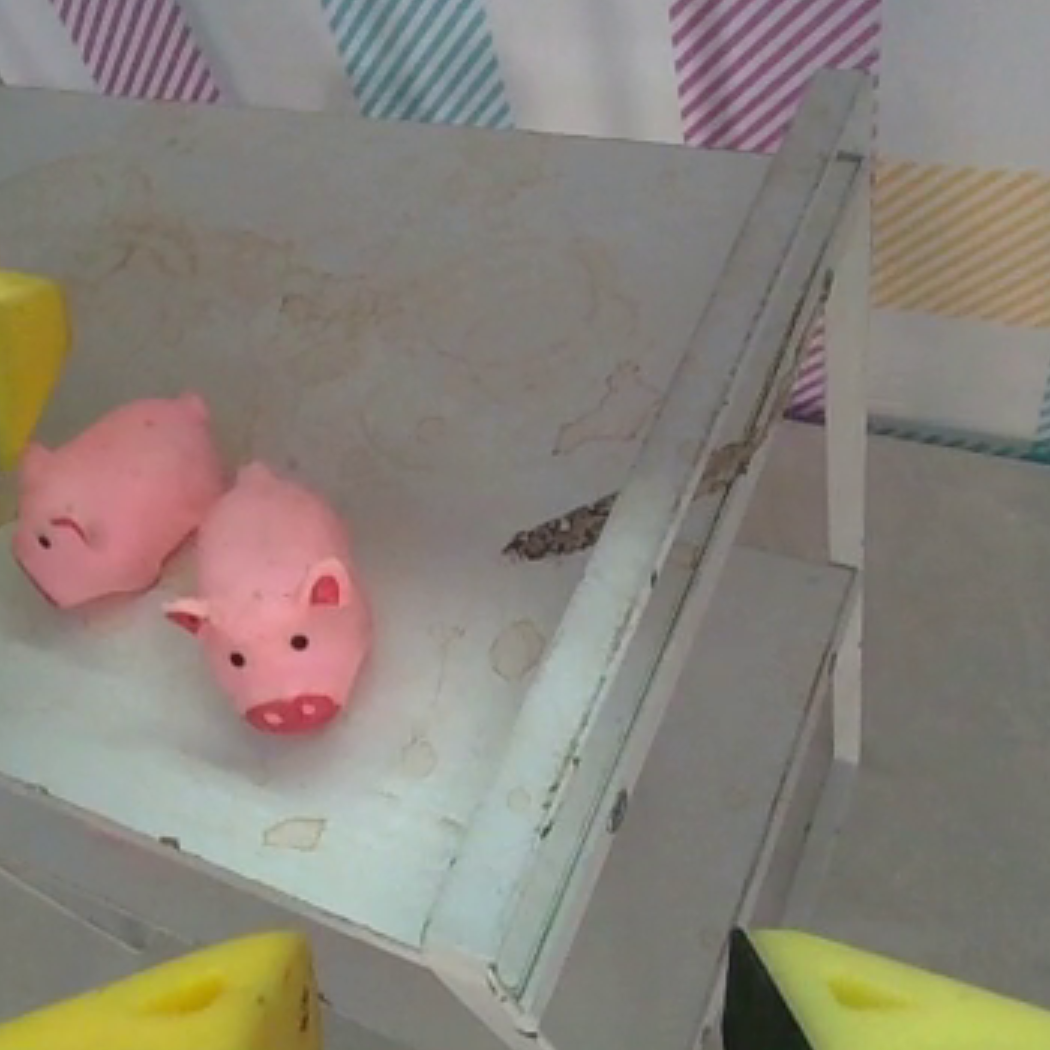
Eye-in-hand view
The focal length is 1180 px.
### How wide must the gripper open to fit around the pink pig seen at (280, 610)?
3.5 centimeters

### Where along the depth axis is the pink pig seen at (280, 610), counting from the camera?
20.2 centimeters

